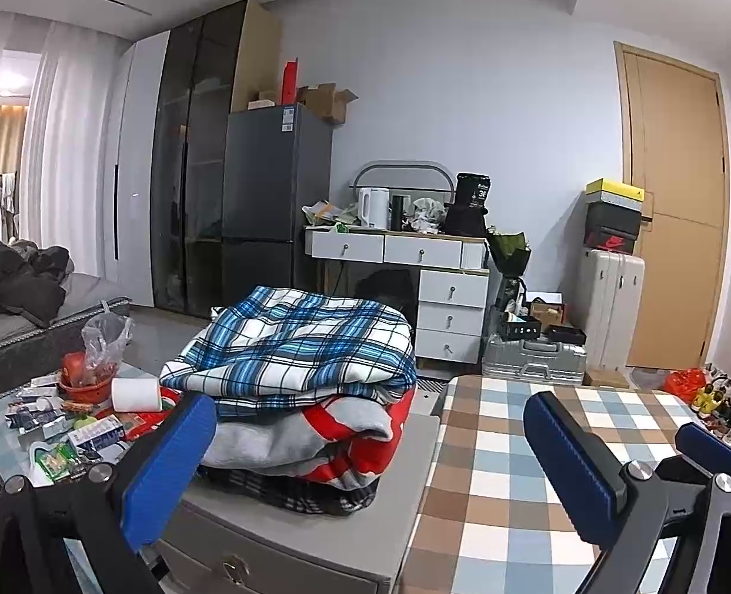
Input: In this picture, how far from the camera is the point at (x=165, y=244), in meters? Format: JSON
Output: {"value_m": 2.12}
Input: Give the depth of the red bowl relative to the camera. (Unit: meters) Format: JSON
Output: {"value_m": 0.61}
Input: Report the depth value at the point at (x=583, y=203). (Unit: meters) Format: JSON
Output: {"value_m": 1.78}
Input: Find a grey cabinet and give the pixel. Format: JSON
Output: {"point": [310, 543]}
